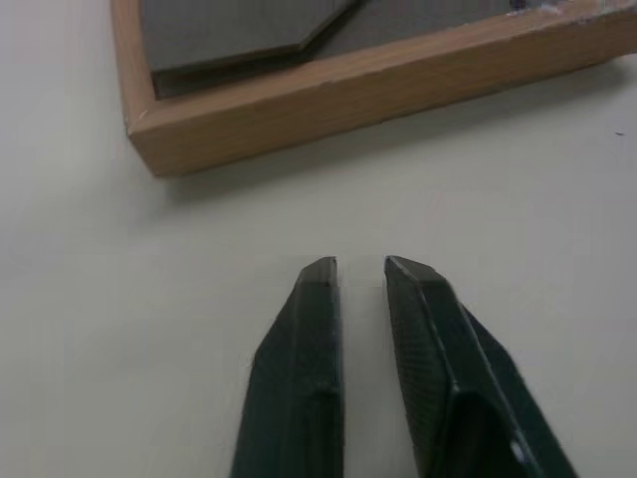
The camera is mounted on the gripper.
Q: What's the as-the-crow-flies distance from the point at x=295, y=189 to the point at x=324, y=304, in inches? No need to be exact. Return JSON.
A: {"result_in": 2}
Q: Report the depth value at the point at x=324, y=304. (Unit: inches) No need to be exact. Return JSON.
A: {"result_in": 3}
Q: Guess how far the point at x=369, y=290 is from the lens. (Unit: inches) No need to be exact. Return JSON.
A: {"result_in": 4}
